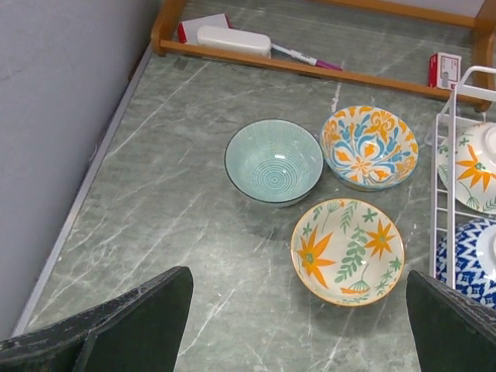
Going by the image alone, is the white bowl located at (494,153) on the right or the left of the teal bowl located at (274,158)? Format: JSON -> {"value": "right"}
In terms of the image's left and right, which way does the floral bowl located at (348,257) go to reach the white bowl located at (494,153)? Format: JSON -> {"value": "right"}
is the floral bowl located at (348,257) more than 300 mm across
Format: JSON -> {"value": false}
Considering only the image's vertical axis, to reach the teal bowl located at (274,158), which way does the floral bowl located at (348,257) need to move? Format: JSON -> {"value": "up"}
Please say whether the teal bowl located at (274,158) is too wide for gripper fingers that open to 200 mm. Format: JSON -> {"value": false}
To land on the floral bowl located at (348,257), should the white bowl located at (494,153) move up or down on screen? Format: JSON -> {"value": "down"}
